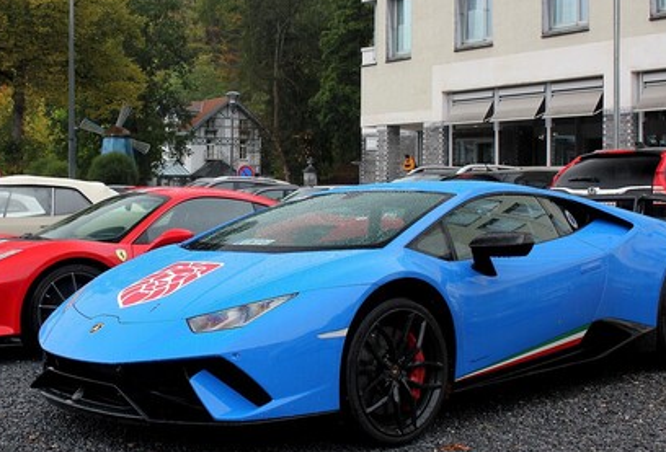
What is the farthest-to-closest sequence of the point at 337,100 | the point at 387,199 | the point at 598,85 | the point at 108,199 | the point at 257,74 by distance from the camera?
the point at 257,74 > the point at 337,100 > the point at 598,85 > the point at 108,199 > the point at 387,199

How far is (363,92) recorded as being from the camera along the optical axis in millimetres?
33258

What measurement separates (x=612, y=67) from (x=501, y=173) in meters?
11.8

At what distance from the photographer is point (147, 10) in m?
54.9

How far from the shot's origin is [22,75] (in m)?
36.9

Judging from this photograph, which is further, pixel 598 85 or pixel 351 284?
pixel 598 85

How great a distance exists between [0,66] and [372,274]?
35032mm

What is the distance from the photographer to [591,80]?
25.6 metres

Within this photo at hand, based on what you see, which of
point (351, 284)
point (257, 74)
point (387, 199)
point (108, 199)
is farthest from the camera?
point (257, 74)

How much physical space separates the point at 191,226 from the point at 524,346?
335 centimetres

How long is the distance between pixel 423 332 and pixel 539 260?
0.98m

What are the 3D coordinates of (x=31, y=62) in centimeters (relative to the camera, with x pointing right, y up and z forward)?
(-1199, 650, 3652)

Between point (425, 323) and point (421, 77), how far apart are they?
87.1 feet

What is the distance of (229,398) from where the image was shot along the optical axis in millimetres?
4010

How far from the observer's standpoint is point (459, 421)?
4910mm

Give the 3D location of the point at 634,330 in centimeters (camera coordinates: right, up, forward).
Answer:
(180, -62, 571)

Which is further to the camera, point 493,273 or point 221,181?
point 221,181

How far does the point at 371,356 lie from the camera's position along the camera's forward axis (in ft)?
14.3

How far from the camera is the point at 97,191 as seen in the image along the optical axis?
32.5 ft

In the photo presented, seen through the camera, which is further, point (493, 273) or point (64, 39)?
point (64, 39)

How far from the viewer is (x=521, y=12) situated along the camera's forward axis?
27105 millimetres

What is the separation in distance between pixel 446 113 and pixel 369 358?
25930 mm

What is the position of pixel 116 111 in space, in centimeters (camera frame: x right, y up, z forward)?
(-1069, 565, 4562)
